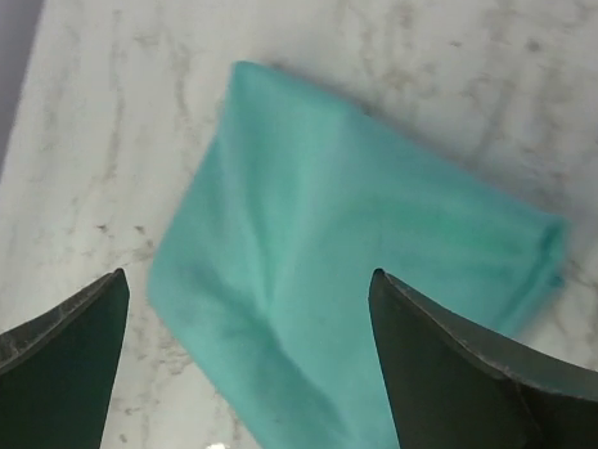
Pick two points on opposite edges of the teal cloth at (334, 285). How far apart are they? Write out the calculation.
Actual span ≈ 18.4 cm
Edge pixels: (253, 434), (412, 145)
Apparent span = √((412 - 253)² + (434 - 145)²) = 330 px
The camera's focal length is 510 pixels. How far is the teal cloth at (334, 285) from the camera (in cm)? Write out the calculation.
Depth = focal length × actual span / apparent span = 510 × 18.4 / 330 = 28.4 cm
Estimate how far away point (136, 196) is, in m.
0.450
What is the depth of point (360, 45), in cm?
29.7
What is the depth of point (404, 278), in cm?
24.3
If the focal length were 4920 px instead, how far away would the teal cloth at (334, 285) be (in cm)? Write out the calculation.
Depth = focal length × actual span / apparent span = 4920 × 18.4 / 330 = 274.3 cm
